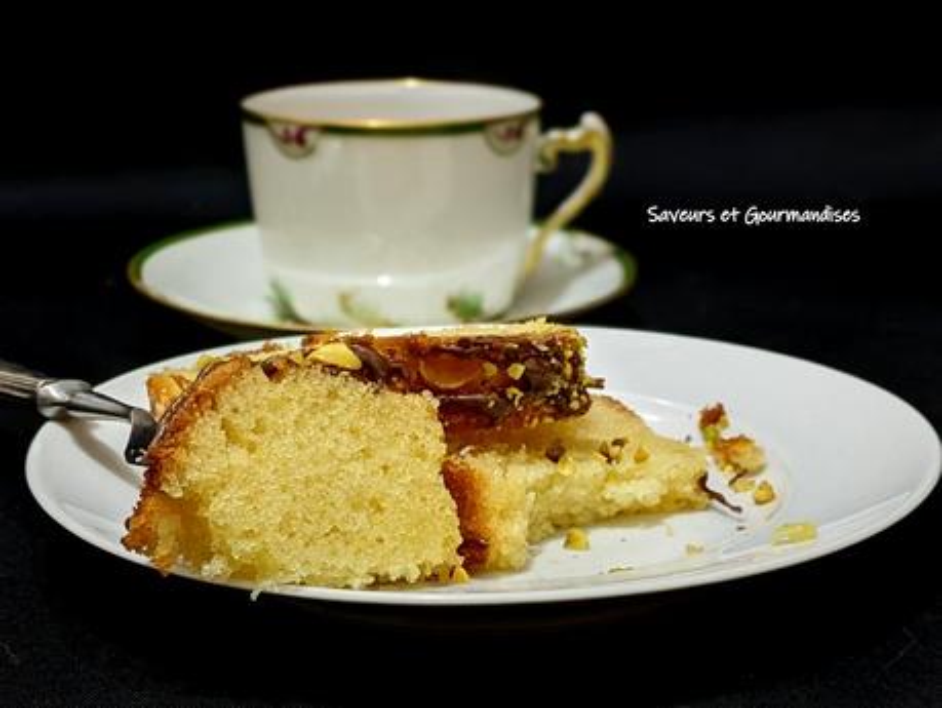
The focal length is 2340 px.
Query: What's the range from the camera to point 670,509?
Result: roughly 52.2 cm
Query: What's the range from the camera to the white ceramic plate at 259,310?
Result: roughly 67.2 cm
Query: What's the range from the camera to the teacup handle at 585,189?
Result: roughly 69.5 cm
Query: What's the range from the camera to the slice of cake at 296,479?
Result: roughly 47.6 cm
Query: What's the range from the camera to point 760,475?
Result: roughly 53.0 cm
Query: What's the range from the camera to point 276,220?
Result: roughly 65.1 cm
